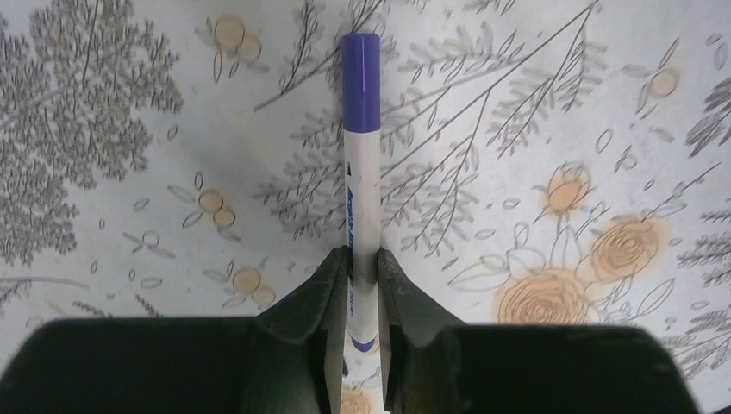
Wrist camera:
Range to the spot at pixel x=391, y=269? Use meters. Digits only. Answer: 0.116
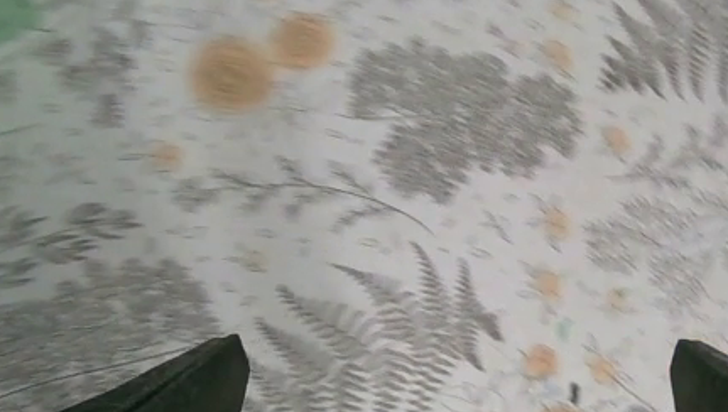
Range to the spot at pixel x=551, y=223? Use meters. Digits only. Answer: 0.397
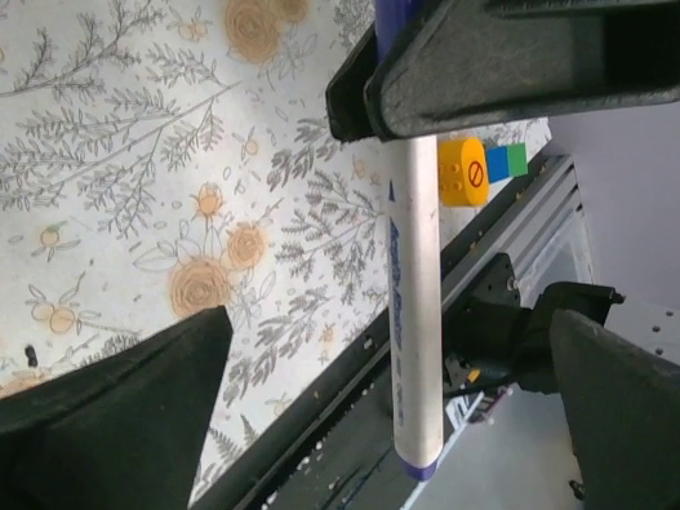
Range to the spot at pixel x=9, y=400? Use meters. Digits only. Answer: 0.091
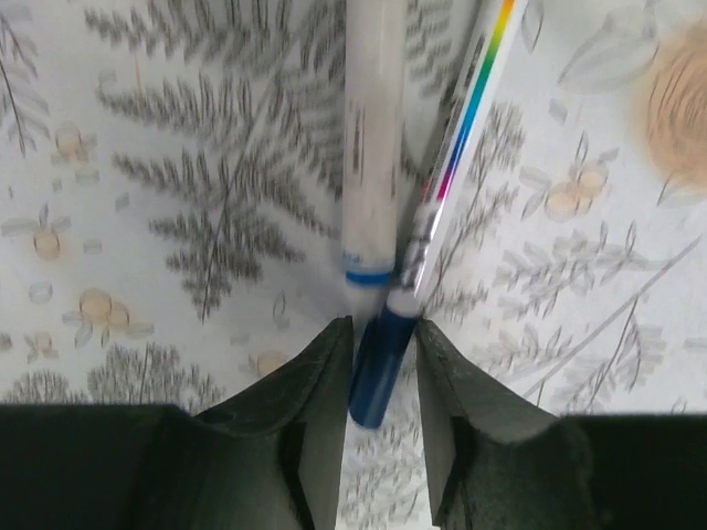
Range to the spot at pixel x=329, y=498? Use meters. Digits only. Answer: 0.101
